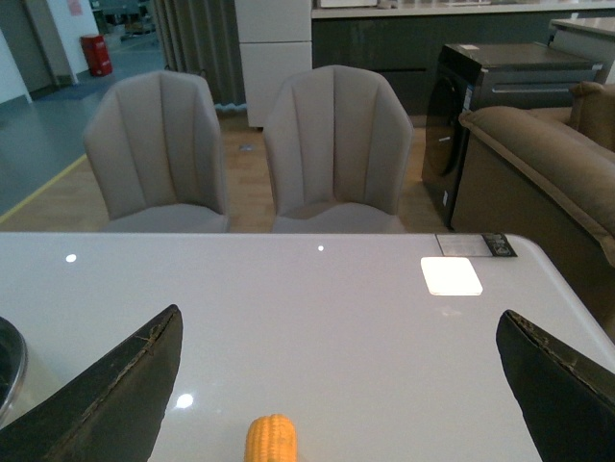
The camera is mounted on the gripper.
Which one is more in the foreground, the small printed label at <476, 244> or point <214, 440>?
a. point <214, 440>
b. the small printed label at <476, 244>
a
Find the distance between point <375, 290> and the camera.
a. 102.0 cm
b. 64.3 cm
b
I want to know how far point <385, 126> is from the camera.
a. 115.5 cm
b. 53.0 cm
a
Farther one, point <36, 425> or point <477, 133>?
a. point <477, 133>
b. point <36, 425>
a
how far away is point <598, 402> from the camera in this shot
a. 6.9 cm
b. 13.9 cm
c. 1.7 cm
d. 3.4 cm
a
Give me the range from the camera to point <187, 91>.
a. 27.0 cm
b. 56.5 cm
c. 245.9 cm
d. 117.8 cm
d
